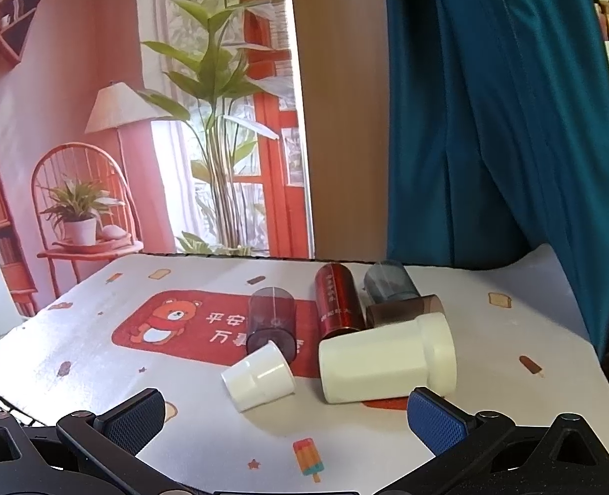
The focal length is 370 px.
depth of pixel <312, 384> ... 42 cm
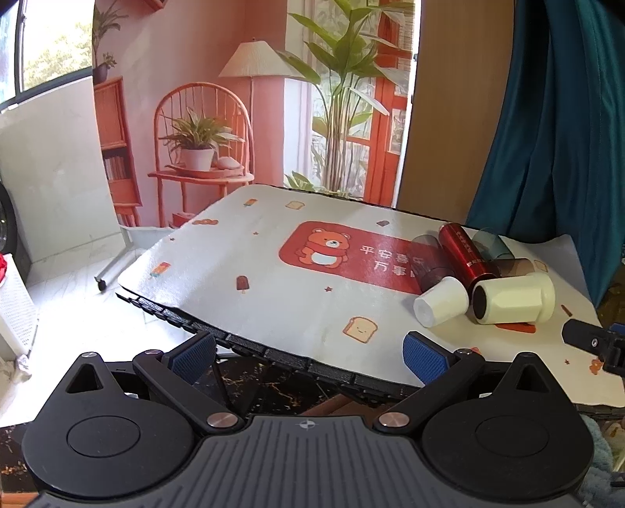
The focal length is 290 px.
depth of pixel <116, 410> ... 5 cm
